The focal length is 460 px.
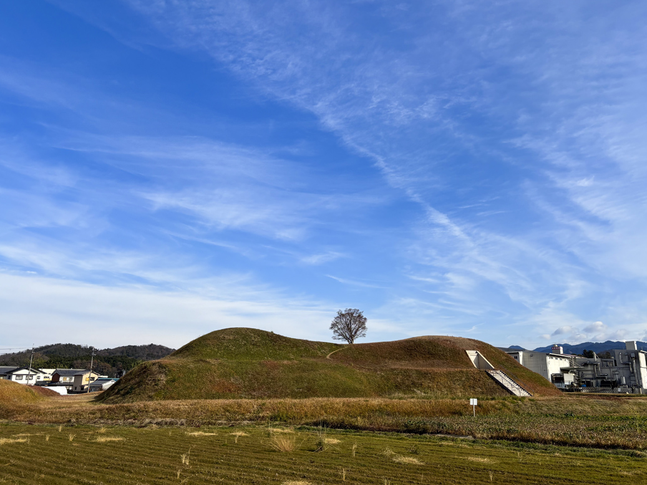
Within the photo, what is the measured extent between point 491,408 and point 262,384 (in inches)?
1197

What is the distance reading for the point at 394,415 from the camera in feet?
143

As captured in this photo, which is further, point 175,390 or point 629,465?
point 175,390

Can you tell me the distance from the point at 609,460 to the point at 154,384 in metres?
53.4

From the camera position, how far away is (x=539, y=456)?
21.5 metres

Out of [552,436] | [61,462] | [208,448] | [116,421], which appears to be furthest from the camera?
[116,421]

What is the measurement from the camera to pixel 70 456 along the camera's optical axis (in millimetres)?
19074

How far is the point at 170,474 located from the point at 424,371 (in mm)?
61109

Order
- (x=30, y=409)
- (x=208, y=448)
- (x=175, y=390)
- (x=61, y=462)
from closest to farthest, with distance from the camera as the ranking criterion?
(x=61, y=462) → (x=208, y=448) → (x=30, y=409) → (x=175, y=390)

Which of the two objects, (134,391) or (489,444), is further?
(134,391)

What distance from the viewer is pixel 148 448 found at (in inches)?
849

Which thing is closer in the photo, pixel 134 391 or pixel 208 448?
pixel 208 448

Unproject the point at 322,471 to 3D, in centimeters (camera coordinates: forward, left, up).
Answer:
(1682, 2, -854)

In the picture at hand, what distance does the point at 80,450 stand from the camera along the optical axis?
20.7 metres

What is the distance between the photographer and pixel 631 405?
54.0m

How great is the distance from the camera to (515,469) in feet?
58.2

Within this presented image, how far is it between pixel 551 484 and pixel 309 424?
23839 mm

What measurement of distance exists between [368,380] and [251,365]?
17930 mm

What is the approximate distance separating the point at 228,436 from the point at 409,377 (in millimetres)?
47391

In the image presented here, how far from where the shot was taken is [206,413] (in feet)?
138

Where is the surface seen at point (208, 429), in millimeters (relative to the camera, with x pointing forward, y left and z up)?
(32144, 8133, -13297)

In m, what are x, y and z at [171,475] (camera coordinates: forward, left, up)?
(15.55, 5.17, -8.01)

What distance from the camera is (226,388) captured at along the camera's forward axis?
6119 centimetres
